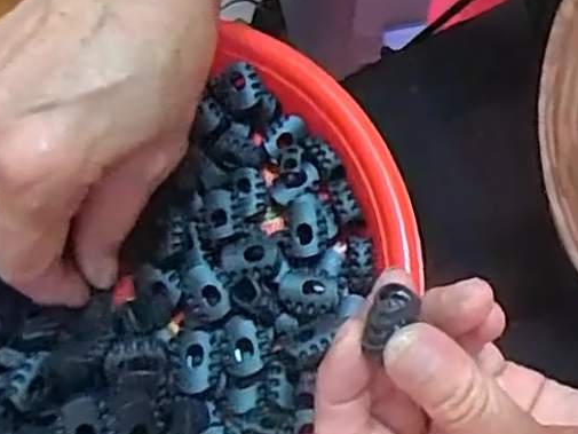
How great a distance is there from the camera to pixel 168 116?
0.833 feet

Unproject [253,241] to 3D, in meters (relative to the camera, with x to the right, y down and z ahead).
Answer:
(-0.013, 0.008, 0.303)

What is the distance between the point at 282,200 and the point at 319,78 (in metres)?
0.053

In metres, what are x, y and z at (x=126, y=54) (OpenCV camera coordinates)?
(-0.051, -0.051, 0.241)

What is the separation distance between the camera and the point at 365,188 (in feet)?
0.996

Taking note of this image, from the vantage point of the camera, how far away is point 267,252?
11.77 inches

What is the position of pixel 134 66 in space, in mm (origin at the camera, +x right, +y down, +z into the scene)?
(-48, -47, 242)

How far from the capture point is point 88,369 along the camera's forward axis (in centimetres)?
28.8

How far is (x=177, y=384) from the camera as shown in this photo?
0.285 metres

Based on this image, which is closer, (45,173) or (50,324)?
(45,173)

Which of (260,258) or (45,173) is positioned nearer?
(45,173)

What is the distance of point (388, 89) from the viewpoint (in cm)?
47.8

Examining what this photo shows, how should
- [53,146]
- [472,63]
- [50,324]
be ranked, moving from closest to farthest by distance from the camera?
[53,146], [50,324], [472,63]

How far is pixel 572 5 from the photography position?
1.222 ft

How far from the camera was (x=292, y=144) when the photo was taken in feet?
1.038

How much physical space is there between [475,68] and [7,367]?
0.318 m

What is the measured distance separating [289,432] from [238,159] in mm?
107

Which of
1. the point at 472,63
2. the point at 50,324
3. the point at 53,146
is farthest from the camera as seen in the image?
the point at 472,63

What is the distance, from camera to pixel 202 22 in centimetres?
24.8

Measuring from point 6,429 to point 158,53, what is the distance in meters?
0.139

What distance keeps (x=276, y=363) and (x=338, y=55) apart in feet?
1.924

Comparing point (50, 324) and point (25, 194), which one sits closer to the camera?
point (25, 194)

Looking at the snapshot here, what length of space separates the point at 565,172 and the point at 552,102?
0.122 ft
